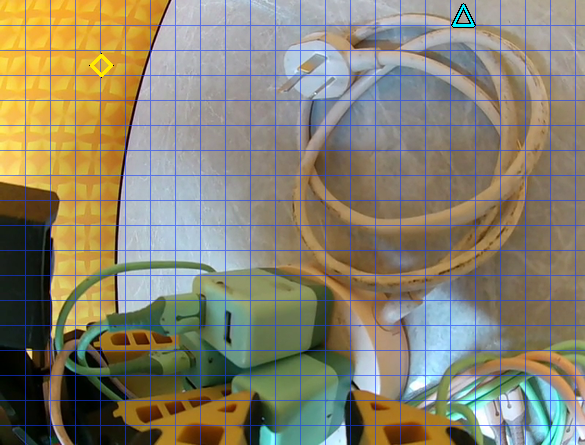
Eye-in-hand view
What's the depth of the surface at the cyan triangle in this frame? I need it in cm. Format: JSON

{"answer_cm": 9.8}

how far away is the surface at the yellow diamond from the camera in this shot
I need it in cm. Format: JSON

{"answer_cm": 37.3}

